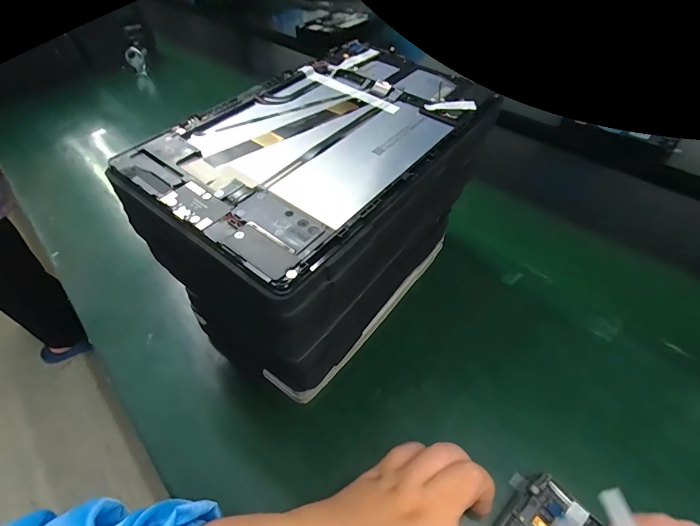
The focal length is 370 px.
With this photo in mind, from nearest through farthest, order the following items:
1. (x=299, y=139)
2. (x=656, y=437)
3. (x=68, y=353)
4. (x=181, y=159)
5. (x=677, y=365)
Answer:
1. (x=181, y=159)
2. (x=299, y=139)
3. (x=656, y=437)
4. (x=677, y=365)
5. (x=68, y=353)

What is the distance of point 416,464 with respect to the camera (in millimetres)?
233

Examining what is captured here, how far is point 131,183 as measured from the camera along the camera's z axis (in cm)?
20.5

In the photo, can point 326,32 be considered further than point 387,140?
Yes

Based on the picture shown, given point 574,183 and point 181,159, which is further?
point 574,183

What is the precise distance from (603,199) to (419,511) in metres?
0.554

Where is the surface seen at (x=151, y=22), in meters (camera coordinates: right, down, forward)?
(-0.461, -0.558, 0.859)

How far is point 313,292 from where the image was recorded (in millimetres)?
177

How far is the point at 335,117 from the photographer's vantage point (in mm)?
258

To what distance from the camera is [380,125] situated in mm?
254

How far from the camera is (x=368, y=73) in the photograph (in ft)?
0.969

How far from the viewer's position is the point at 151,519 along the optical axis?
0.221 meters

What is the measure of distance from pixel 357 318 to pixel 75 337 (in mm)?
1096

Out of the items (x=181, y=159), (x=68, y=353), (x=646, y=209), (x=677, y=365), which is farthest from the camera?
(x=68, y=353)

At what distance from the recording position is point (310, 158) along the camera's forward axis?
22.8 cm

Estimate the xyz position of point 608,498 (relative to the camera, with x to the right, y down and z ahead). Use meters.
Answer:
(0.131, 0.119, 0.187)

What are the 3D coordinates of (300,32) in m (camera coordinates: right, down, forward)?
(-0.140, -0.648, 1.041)

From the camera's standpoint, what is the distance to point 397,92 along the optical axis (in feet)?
0.906

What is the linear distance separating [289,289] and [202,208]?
69 mm

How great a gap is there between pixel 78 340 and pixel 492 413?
117.2 cm

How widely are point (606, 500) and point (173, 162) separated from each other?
0.965 ft

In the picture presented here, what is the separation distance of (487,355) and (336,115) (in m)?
0.242

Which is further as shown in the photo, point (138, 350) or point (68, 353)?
point (68, 353)
